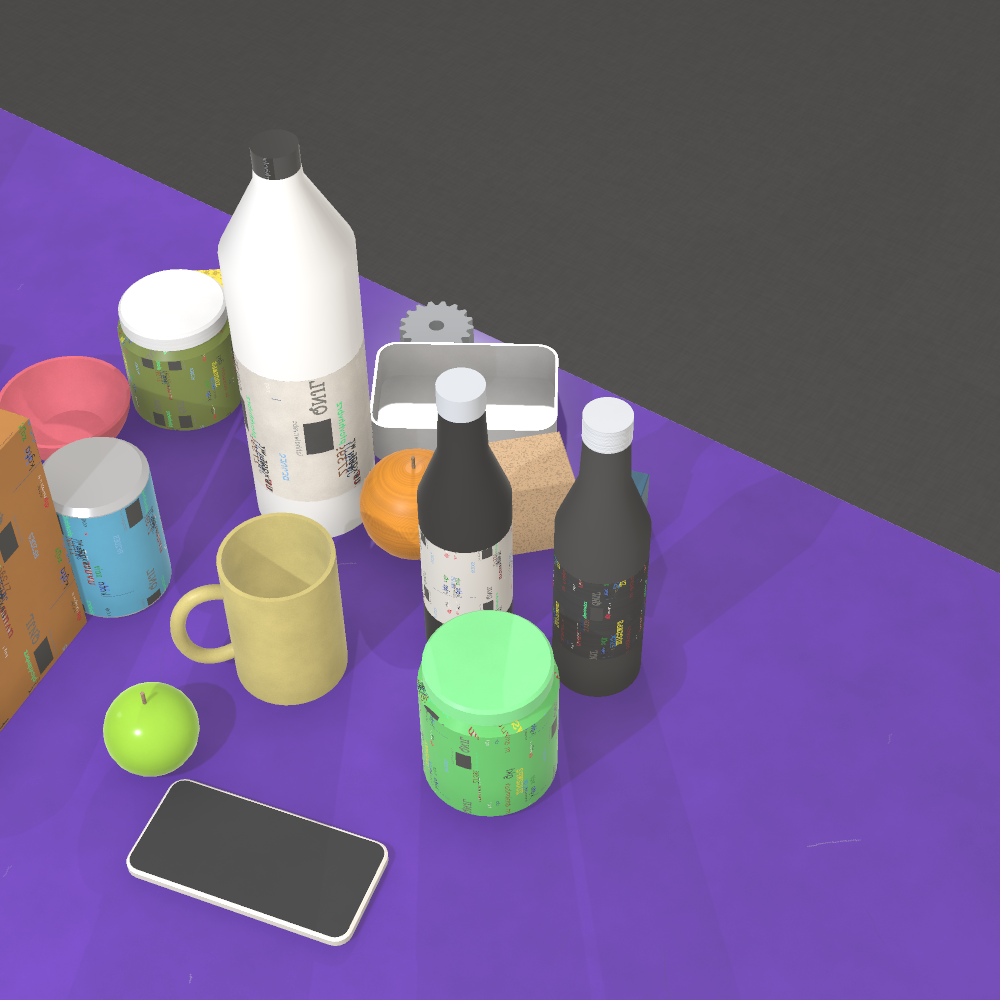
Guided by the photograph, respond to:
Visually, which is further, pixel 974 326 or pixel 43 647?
pixel 974 326

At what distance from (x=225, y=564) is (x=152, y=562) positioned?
0.094 m

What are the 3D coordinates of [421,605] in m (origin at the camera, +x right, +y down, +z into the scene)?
(-0.054, 0.073, 1.228)

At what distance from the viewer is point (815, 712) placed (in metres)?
1.162

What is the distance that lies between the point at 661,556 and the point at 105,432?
414 millimetres

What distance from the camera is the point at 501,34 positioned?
284.6 cm

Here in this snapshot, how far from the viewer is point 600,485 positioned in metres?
1.046

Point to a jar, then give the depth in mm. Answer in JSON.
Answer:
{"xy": [489, 712], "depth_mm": 1031}

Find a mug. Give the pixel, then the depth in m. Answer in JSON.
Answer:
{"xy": [275, 631], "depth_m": 1.114}

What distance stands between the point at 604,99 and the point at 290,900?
1888mm

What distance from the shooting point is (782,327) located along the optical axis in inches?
92.71

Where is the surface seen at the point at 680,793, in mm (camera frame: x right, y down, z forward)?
(114, 186, 1120)

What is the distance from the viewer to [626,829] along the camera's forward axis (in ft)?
3.617

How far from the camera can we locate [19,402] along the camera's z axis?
133.9 centimetres

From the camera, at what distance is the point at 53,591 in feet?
3.824

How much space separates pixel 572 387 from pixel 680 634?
0.255 metres

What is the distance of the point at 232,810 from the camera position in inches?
43.51

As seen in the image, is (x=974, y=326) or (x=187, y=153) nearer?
(x=974, y=326)

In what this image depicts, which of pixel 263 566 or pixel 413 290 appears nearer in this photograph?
pixel 263 566
